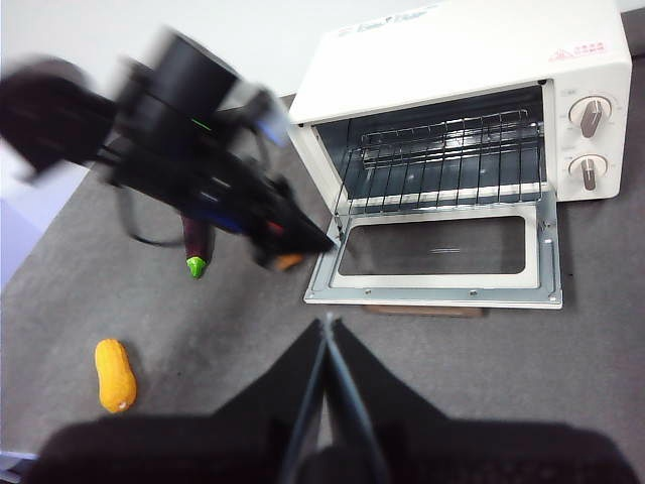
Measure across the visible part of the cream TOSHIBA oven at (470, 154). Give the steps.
True size ≈ 35.9 cm
Edge pixels: (299, 154), (622, 154)
Size in the image = 622 - 299 = 323 px
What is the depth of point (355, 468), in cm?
8.8
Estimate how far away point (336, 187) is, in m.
0.619
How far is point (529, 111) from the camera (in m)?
0.628
